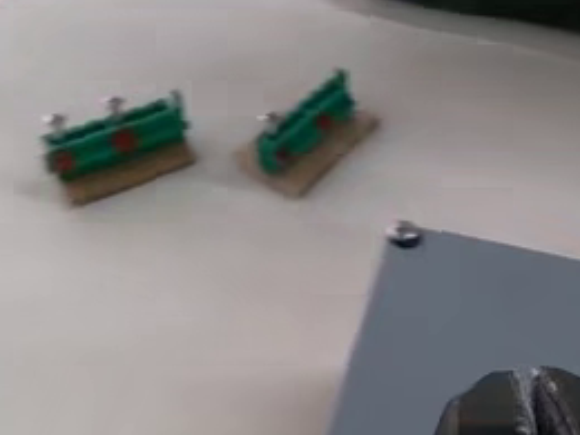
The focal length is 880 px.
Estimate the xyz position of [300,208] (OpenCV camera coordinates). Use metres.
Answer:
(0.004, -0.003, 0.308)

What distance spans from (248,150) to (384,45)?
87mm

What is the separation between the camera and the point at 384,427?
180 millimetres

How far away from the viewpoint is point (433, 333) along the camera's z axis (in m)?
0.196

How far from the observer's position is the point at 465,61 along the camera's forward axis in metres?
0.364

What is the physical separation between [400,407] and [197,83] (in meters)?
0.204

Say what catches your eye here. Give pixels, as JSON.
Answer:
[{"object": "lid", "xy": [507, 355]}]

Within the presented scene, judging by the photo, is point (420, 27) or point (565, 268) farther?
point (420, 27)

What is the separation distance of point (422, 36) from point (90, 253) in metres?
0.168

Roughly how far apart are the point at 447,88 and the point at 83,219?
0.481 feet

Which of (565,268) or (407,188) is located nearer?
(565,268)

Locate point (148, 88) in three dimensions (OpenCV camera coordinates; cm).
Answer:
(-5.2, -4.8, 35.6)

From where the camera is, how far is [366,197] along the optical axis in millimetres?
310

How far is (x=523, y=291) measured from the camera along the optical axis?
20.4 centimetres

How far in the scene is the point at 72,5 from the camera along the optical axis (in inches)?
15.62

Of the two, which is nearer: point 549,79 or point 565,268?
point 565,268

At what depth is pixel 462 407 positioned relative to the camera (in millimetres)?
78

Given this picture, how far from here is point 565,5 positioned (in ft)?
1.175
